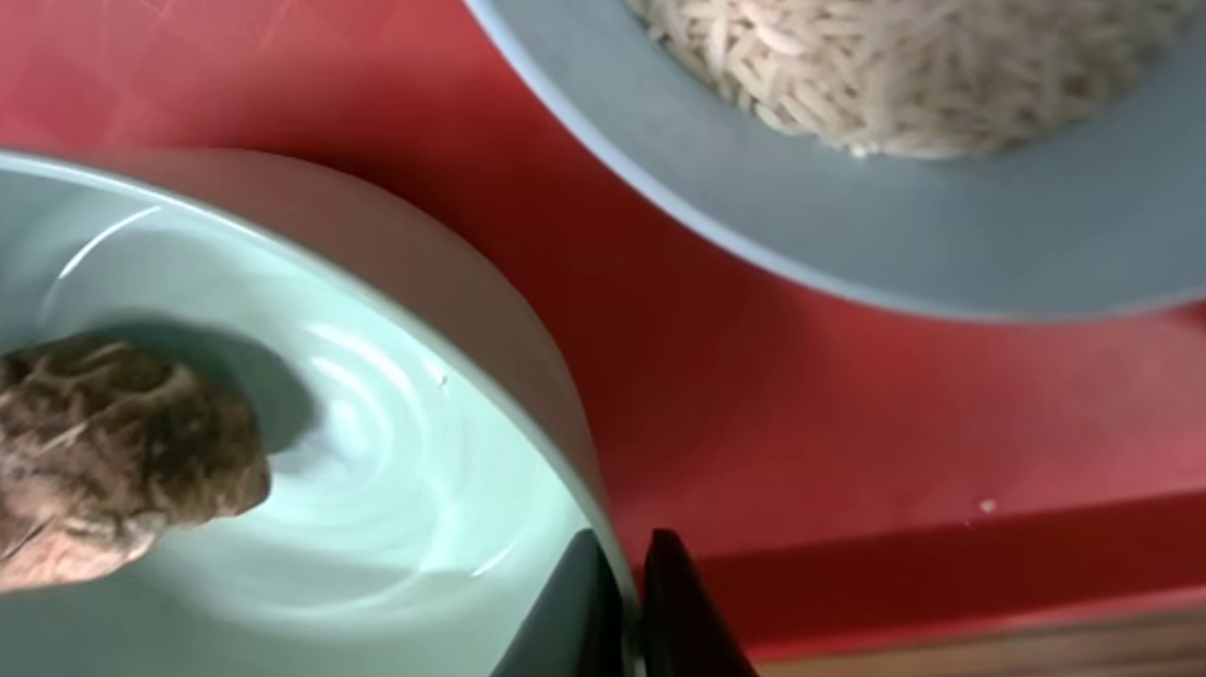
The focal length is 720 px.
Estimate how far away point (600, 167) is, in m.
0.107
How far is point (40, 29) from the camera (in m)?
0.094
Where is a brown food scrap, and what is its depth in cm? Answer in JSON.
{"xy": [78, 454], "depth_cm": 8.4}
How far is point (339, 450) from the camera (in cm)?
11.5
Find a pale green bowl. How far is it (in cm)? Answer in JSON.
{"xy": [324, 463], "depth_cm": 11.6}
